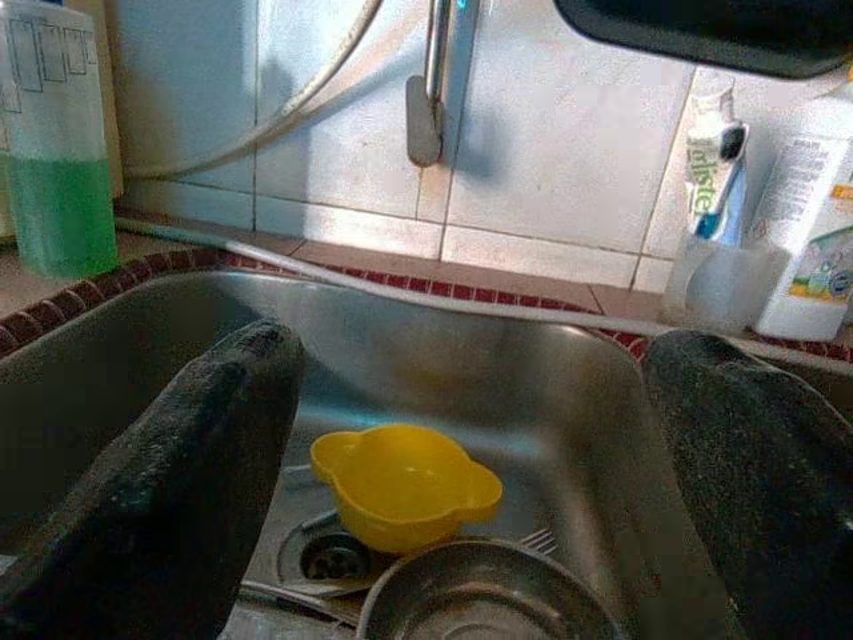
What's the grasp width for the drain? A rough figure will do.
32 millimeters
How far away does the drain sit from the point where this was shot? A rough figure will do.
381 millimeters
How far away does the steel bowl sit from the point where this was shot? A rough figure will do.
348 millimeters
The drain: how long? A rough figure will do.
50 millimeters
